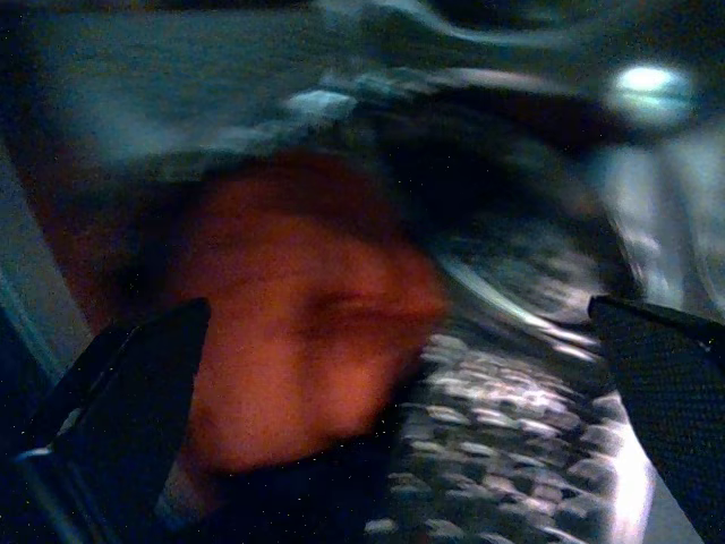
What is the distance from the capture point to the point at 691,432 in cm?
7.7

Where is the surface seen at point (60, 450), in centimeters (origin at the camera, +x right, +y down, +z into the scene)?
(-3.8, 2.3, 5.6)

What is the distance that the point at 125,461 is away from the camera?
0.07 meters

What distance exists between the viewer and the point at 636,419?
0.09 meters

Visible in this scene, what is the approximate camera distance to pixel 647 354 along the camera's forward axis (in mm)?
86

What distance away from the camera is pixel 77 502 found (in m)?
0.06

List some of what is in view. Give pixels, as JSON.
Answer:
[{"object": "perforated drum", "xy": [510, 396]}]

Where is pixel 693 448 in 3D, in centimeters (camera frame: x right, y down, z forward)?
(5.9, 3.2, 7.7)

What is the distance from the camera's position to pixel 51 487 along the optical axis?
5.6cm

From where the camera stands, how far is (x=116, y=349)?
0.231 feet

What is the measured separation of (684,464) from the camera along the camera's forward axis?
3.13 inches
